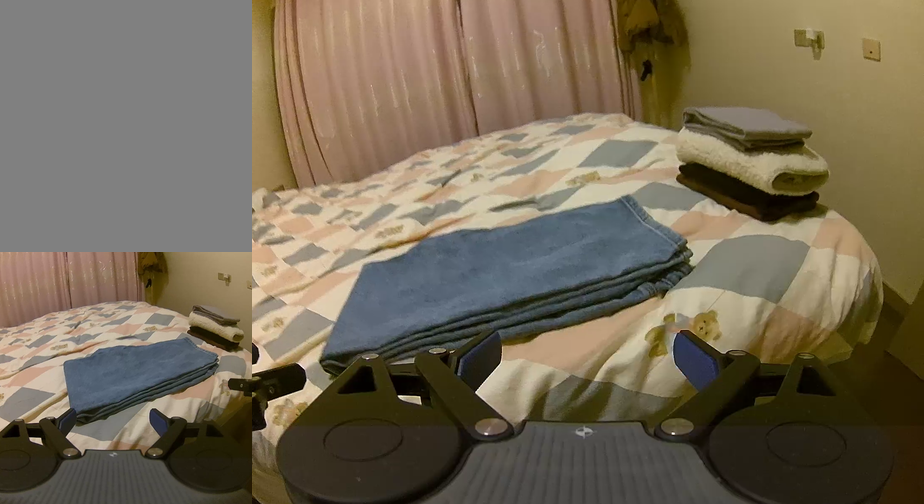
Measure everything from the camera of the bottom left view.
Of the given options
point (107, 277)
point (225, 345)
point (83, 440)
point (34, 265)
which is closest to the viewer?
point (83, 440)

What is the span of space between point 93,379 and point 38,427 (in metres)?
0.279

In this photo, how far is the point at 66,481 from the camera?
0.040 meters

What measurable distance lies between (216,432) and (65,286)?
210.9 cm

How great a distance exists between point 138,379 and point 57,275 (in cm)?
194.0

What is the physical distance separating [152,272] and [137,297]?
1.644ft

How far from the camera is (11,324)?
1.436m

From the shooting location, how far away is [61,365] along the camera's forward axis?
0.447 m

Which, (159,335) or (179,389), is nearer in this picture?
(179,389)

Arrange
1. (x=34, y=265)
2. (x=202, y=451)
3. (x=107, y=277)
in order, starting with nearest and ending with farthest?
(x=202, y=451), (x=34, y=265), (x=107, y=277)

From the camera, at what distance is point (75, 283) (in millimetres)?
1560

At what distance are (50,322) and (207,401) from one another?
116.4 cm

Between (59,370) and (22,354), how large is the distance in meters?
0.373

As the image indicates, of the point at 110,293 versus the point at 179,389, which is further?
the point at 110,293

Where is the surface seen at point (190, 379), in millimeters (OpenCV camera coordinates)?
(174, 4, 360)

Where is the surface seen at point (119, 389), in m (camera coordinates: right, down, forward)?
(-0.014, 0.025, 0.323)

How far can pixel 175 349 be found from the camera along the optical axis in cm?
45.5

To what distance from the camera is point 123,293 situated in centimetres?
193.8

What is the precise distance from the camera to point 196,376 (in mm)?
370

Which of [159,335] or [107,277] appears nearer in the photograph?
[159,335]

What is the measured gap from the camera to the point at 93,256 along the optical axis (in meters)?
1.421

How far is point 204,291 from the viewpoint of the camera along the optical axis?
1382mm

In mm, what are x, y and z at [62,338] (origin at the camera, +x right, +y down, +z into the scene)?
(-318, -198, 660)
